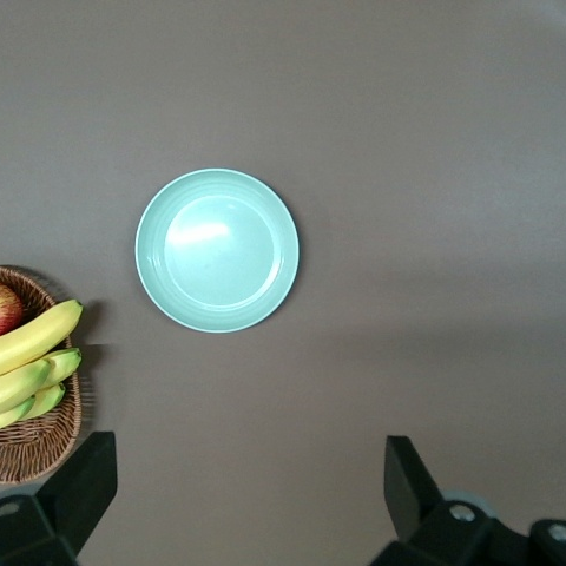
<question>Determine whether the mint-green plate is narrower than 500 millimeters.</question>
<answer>yes</answer>
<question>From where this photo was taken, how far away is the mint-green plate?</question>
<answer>571 millimeters</answer>
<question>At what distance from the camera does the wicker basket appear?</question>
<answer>594 millimeters</answer>
